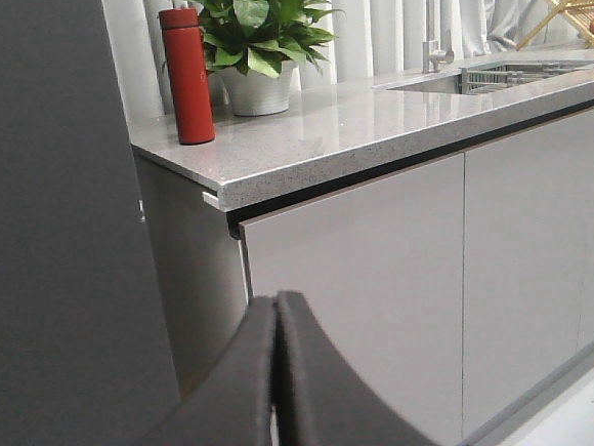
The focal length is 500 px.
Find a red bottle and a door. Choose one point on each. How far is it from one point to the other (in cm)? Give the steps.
Red bottle: at (186, 77), depth ≈ 84.9 cm
Door: at (39, 211), depth ≈ 52.9 cm
Difference in the image plane ≈ 23.3 cm
Depth difference = 84.9 - 52.9 = 32.0 cm
Straight-line distance = sqrt(difference in the image plane^2 + depth difference^2) = sqrt(23.3^2 + 32.0^2) = 39.6 cm
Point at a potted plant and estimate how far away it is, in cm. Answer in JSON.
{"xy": [254, 26], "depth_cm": 94.3}
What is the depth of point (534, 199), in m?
1.079
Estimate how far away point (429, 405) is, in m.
1.026
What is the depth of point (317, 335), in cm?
9.2
